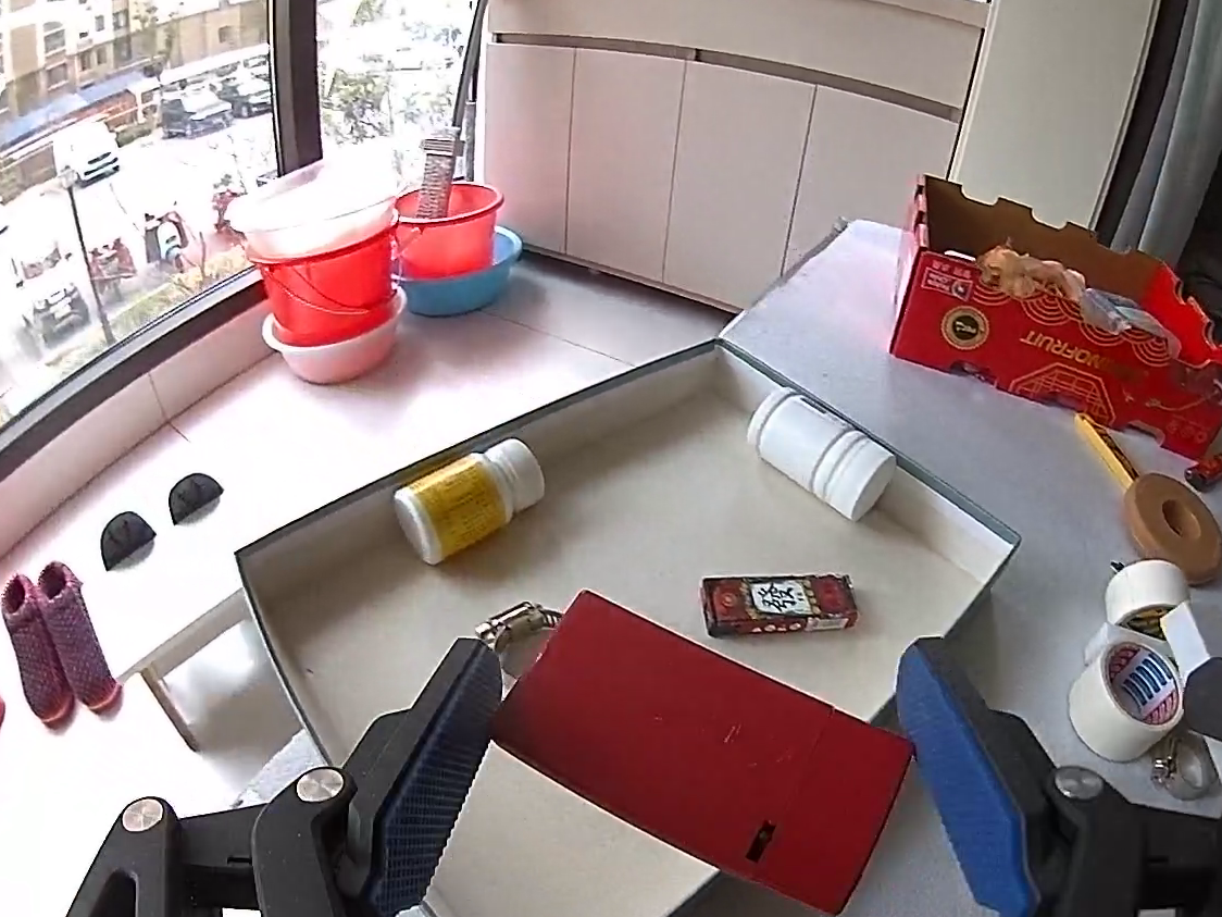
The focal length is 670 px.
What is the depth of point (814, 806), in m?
0.098
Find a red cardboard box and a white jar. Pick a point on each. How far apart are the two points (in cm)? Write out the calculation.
Red cardboard box: pixel (1037, 345), depth: about 43.5 cm
White jar: pixel (837, 463), depth: about 31.4 cm
Gap in the image plane: about 20.2 cm
Depth gap = 43.5 - 31.4 = 12.1 cm
Total distance = sqrt(gap in the image plane^2 + depth gap^2) = sqrt(20.2^2 + 12.1^2) = 23.5 cm
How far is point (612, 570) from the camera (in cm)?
28.9
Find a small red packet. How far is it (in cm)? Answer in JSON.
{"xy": [742, 600], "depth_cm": 27.2}
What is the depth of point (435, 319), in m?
1.472
